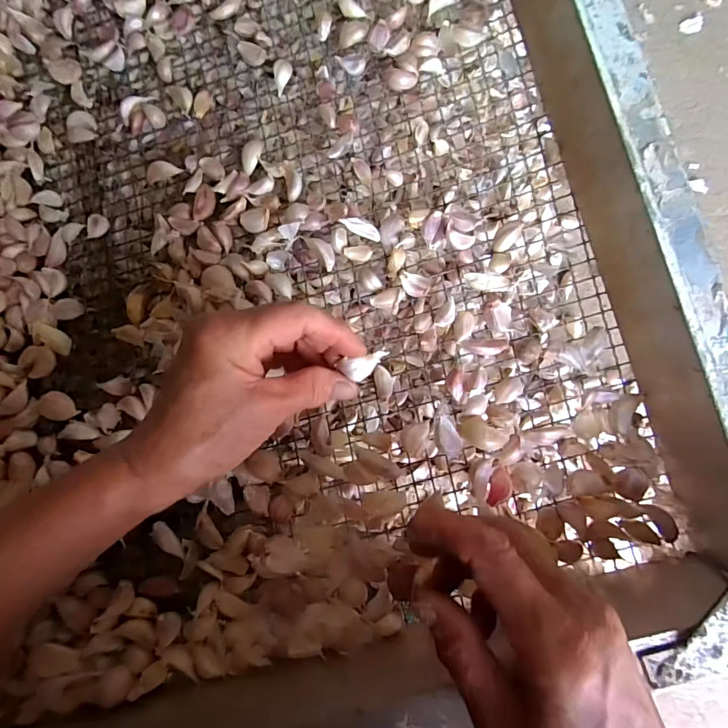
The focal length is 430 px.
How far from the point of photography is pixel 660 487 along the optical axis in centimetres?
29.0

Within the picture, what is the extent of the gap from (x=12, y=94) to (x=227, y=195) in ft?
0.761

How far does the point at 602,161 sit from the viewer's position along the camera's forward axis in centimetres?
26.6

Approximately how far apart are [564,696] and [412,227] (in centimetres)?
28.6

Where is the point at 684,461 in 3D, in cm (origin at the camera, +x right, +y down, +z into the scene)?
(20.3, 6.2, 27.0)

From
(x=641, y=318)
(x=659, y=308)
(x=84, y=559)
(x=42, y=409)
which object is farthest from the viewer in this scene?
(x=42, y=409)

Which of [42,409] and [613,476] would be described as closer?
[613,476]

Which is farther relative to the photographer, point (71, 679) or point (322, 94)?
point (322, 94)

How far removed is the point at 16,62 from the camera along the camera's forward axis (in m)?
0.388

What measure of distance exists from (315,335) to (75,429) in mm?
232

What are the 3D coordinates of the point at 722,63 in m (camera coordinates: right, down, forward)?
(0.358, -0.301, 0.426)

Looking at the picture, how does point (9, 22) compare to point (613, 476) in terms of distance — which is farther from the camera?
point (9, 22)

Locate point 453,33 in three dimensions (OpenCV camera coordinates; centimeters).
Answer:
(7.1, -26.3, 34.0)

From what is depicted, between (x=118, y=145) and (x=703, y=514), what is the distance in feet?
1.754

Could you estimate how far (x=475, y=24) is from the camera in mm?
340

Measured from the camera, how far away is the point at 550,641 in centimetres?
15.9

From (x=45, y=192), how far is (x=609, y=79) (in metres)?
0.432

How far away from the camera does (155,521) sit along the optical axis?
308 mm

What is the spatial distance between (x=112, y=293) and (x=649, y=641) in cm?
43.4

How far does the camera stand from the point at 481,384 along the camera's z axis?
30.5 cm

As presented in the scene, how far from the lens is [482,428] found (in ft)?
0.956

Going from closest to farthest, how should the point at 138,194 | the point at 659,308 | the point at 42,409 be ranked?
the point at 659,308 → the point at 42,409 → the point at 138,194

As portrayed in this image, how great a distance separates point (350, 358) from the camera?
24.3cm
